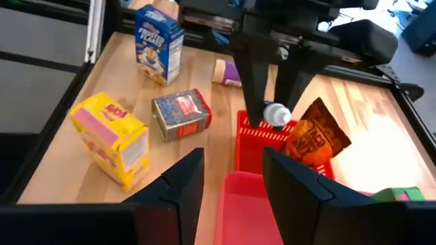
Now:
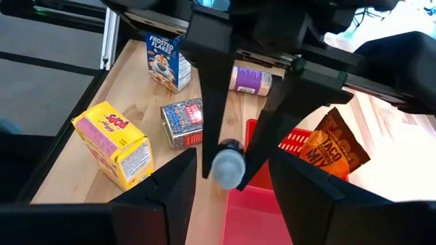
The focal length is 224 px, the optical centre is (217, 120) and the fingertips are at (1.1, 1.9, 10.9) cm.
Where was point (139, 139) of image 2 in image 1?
[140, 128]
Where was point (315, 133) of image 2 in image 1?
[300, 122]
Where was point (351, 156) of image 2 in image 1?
[334, 141]
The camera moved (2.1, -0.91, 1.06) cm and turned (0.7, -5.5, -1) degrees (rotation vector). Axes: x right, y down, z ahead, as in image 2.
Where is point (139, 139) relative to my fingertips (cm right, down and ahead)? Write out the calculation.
Same point in image 1: (140, 128)
Lens distortion: small
With the camera's turn undone = (140, 128) rotated by (-0.7, 5.5, 1) degrees = (163, 129)
Shift in x = 163 - 139 = 24 px
Pixels from centre = 163 - 217 = -54 px
Depth = (focal length * move right - pixels from centre * move ahead) / shift = (224 * 2.1 - (-54) * 1.06) / 24 = (470.4 - (-57.24)) / 24 = 527.64 / 24 = 22.0 cm
Right of the camera = (x - centre x) * depth / focal length = (139 - 217) * 22.0 / 224 = -7.7 cm
Down from the camera = (y - centre y) * depth / focal length = (139 - 120) * 22.0 / 224 = 1.9 cm
Offset = (right, down, depth) - fingertips = (-7.7, 1.9, 22.0) - (1.1, 1.9, 10.9) = (-8.8, 0.0, 11.1) cm
Would closing now pinch that exact spot? no
